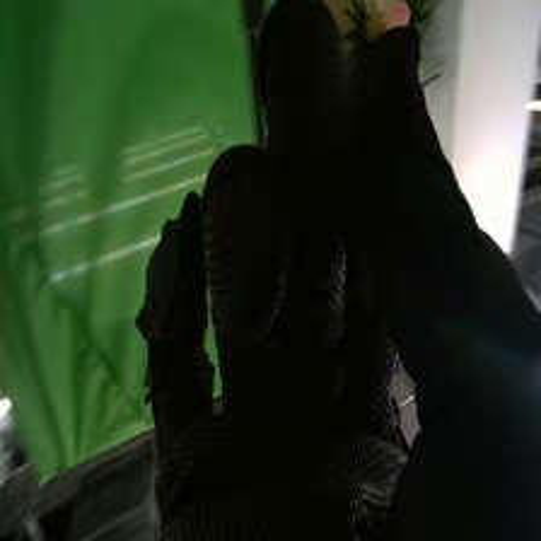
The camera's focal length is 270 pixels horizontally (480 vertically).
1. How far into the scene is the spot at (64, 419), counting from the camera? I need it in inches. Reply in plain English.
In camera coordinates, the spot at (64, 419) has a depth of 51 in.
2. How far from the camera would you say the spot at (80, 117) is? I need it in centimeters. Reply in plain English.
The camera is separated from the spot at (80, 117) by 106 cm.
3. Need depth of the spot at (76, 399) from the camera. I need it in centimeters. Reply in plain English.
Along the camera's viewing axis, the spot at (76, 399) is 130 cm out.
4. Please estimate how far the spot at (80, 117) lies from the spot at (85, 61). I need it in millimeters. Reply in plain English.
Between the spot at (80, 117) and the spot at (85, 61), the distance is 121 mm.
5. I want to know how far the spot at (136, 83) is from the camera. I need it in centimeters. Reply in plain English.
Relative to the camera, the spot at (136, 83) sits at a depth of 109 cm.
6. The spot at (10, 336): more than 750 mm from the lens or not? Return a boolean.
True
